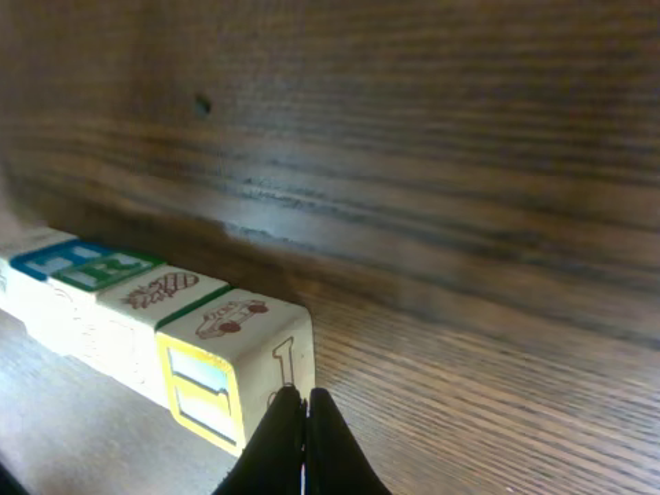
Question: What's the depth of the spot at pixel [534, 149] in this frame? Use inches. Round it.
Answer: ~3 in

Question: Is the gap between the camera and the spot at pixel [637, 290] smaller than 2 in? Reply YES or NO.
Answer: NO

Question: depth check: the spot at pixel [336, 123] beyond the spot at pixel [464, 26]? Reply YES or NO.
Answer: YES

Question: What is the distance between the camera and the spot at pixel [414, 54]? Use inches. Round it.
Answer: ~3 in

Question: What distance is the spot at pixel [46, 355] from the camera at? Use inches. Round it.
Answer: ~10 in

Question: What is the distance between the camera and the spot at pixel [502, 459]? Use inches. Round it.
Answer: ~4 in

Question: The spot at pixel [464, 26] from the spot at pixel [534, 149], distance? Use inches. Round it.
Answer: ~1 in

